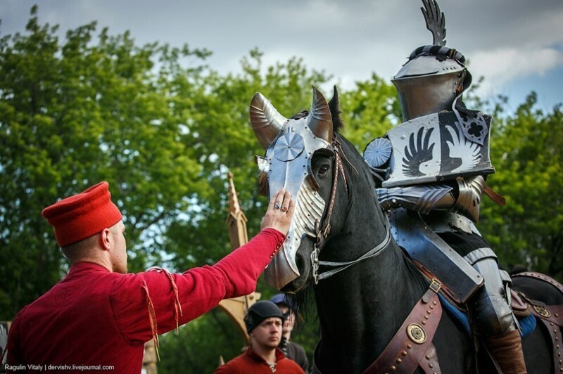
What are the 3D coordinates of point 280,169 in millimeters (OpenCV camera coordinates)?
(-6, -101, 3678)

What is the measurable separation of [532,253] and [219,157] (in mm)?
11537

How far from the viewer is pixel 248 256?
3076mm

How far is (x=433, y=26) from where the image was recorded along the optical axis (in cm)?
591

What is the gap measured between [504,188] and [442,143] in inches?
739

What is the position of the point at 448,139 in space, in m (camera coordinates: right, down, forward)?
(1.30, -0.37, 5.07)

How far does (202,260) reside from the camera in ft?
74.4

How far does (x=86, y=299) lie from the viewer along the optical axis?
2.71 metres

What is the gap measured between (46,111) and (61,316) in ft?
64.0

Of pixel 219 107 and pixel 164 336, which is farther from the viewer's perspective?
pixel 164 336

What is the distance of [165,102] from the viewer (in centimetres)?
2267

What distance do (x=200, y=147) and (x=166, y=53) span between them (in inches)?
181

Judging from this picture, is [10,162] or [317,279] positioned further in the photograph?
[10,162]

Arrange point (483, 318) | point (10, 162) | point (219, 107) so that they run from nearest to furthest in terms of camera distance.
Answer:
point (483, 318) < point (10, 162) < point (219, 107)

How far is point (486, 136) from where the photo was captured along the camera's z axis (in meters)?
4.96

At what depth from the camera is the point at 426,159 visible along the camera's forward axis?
500 centimetres

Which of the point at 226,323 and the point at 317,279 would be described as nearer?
the point at 317,279

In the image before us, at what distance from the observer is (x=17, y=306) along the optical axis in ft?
65.5

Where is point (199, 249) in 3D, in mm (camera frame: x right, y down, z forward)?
(-2884, 2191, 22953)

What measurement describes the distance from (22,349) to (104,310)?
0.47m

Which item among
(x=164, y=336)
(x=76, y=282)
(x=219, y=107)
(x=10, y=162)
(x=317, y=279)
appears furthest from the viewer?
(x=164, y=336)

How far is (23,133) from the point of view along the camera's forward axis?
2022cm

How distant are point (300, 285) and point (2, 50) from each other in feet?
67.6
